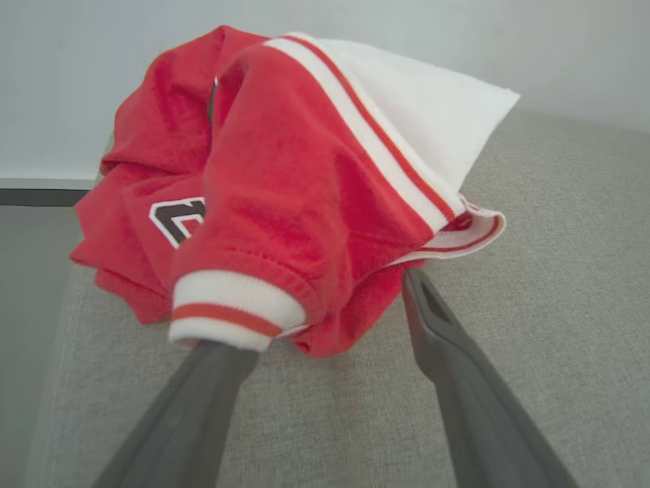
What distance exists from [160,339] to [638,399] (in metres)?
0.216

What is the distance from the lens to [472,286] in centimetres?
15.2

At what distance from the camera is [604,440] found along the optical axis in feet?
0.370

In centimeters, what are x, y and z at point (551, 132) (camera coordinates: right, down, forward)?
(19.3, -9.7, 26.2)

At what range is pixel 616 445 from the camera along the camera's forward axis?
11.1cm

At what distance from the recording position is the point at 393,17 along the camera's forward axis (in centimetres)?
38.6

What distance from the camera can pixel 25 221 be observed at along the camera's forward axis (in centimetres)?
51.1

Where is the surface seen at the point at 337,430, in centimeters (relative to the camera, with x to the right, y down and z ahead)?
(0.4, 6.8, 11.2)

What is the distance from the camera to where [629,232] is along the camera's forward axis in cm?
19.6

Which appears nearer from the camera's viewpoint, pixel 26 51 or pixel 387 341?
pixel 387 341

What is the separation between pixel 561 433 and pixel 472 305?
0.063 meters

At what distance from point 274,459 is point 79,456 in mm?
70

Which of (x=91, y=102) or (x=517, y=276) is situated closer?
(x=517, y=276)

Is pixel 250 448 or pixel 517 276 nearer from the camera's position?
pixel 250 448

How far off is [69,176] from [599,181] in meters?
0.691

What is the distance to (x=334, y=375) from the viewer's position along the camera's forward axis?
12.3cm

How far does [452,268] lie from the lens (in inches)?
6.17
